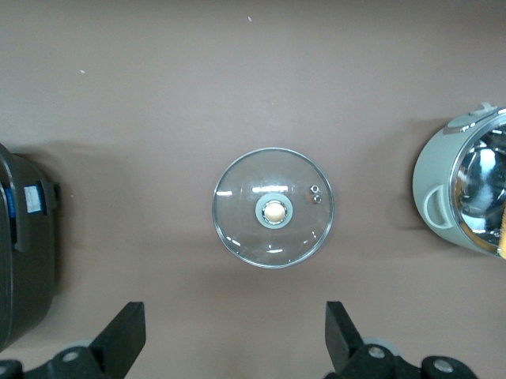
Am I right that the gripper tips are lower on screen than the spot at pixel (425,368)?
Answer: no
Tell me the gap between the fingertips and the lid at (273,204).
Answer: ~41.7 centimetres
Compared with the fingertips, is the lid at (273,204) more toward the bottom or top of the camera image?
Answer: top
